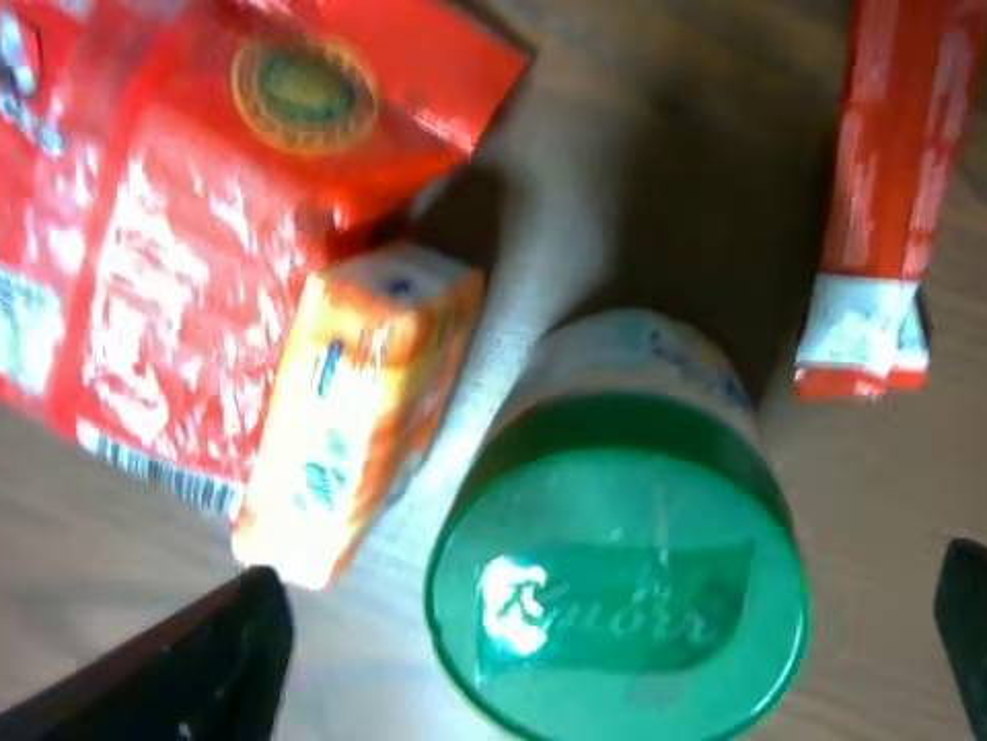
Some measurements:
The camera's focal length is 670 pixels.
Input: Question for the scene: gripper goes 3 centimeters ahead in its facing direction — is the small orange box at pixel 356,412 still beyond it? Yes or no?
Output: yes
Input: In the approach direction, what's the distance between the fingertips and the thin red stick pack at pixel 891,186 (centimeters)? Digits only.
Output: 8.5
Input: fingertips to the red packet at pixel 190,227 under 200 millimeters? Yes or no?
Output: yes
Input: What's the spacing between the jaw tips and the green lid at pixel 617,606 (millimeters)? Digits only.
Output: 7
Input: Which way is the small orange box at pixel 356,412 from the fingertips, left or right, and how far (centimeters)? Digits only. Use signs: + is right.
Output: -5.0
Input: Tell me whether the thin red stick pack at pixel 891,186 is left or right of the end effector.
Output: right
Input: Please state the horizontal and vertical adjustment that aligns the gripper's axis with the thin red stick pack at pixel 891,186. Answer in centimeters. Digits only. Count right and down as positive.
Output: 6.8, -4.5
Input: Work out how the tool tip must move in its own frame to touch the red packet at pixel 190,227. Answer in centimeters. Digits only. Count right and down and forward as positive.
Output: -9.0, -3.9, 7.2
